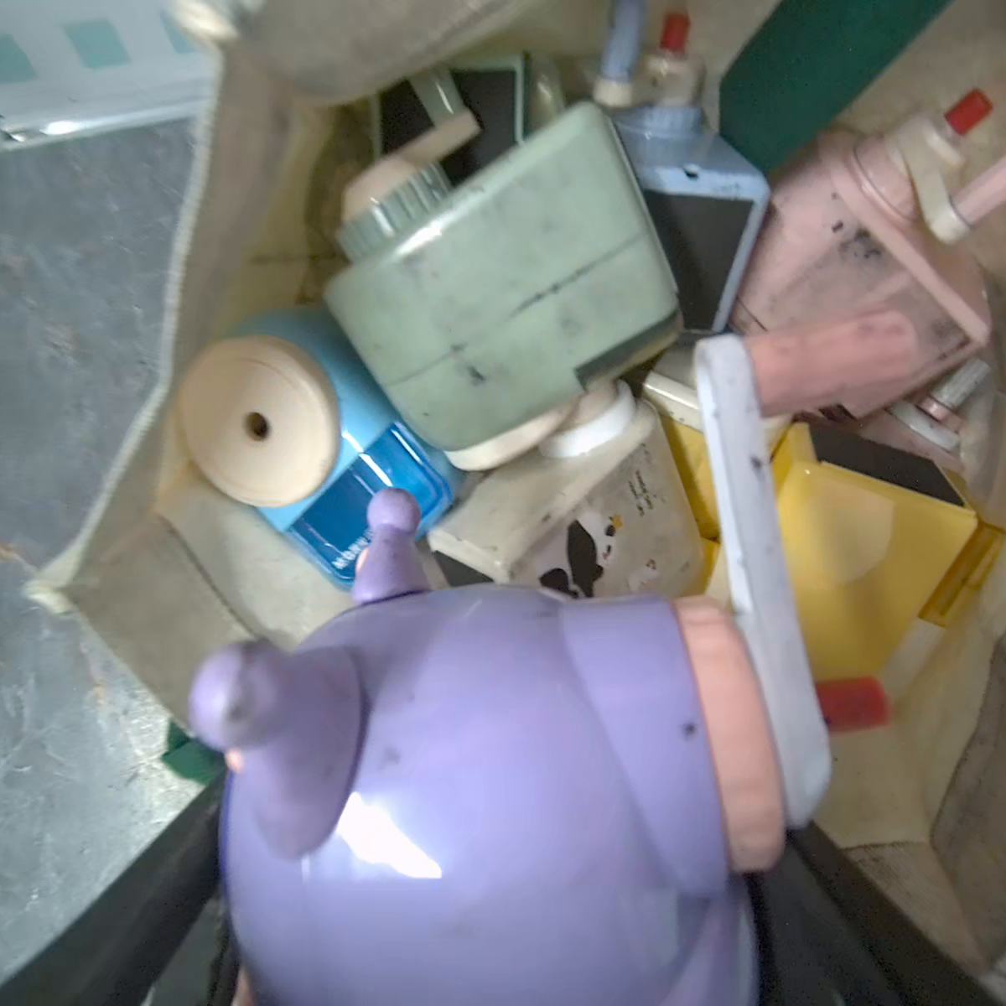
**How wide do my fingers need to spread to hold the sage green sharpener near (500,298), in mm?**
Maybe 78 mm.

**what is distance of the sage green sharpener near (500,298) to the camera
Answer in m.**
It's roughly 0.138 m from the lens.

